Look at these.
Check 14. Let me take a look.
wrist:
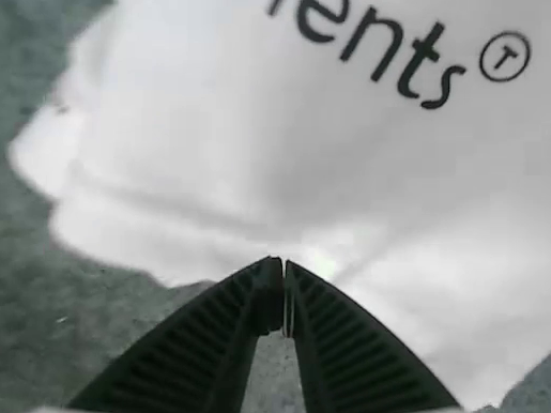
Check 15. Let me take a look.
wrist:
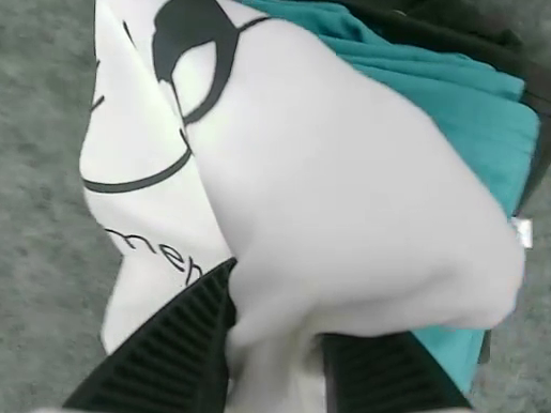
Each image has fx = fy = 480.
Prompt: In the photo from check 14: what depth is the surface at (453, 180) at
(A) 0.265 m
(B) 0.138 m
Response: (B)

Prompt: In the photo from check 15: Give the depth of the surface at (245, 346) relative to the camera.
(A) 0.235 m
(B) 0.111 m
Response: (B)

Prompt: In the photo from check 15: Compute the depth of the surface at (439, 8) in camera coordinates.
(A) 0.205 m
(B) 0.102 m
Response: (A)

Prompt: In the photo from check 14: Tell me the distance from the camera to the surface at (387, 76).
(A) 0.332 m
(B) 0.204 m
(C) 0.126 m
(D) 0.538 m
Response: (C)

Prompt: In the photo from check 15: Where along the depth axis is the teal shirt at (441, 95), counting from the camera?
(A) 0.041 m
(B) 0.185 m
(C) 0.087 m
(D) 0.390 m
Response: (B)

